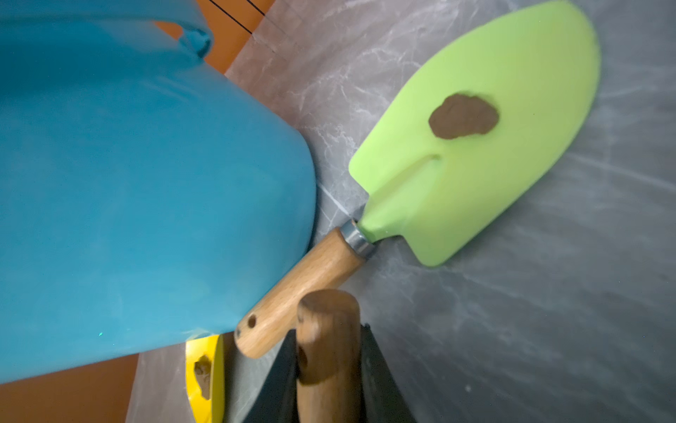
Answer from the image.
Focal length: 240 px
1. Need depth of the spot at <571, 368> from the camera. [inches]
2.7 inches
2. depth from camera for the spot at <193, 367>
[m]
0.205 metres
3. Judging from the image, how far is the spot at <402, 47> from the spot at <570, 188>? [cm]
10.9 centimetres
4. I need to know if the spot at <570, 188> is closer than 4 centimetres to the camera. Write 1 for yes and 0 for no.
0
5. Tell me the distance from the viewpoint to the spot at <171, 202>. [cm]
9.1 centimetres
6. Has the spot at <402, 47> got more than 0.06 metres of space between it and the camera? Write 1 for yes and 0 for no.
1
